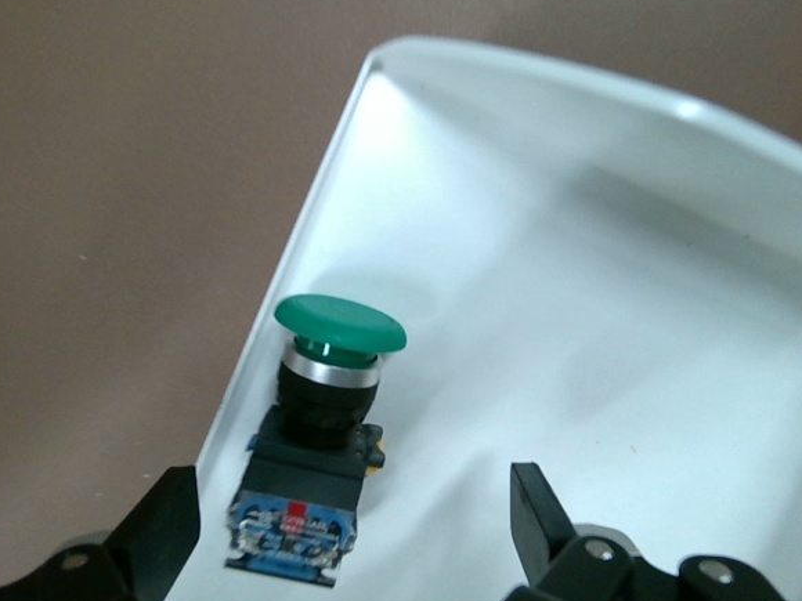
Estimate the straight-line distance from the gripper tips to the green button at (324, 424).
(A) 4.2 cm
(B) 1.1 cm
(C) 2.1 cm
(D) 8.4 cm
C
